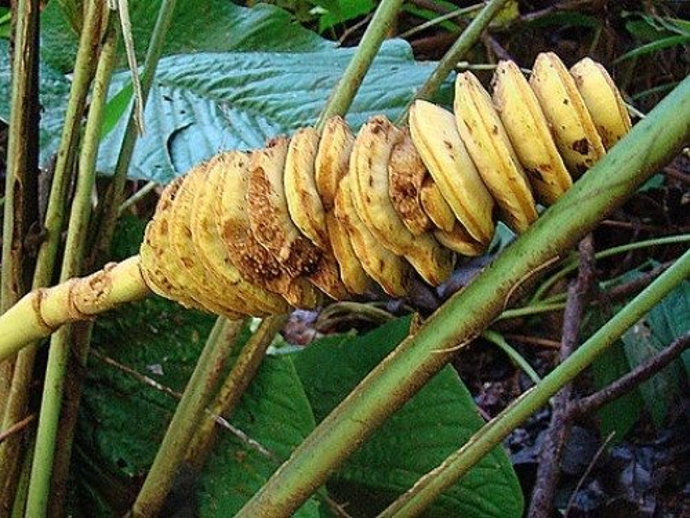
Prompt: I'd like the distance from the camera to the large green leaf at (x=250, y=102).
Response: 25.5 in

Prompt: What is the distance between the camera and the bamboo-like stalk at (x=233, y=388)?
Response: 22.9 in

